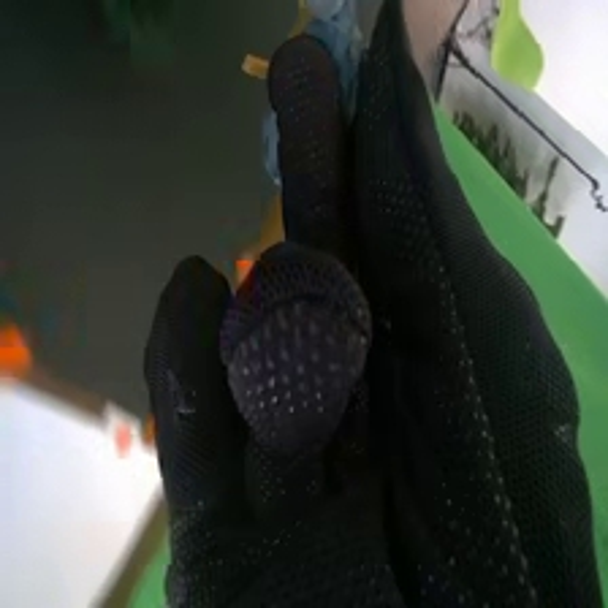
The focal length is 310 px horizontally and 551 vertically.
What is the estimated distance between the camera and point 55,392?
7.25 inches

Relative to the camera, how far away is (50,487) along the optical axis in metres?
0.208

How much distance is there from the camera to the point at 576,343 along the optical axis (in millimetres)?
936

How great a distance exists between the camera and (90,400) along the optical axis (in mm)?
206

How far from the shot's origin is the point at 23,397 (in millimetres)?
170

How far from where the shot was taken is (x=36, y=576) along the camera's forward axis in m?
0.228

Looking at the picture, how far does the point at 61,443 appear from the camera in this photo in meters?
0.201

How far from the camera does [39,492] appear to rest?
0.202m

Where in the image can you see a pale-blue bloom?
(332, 20)
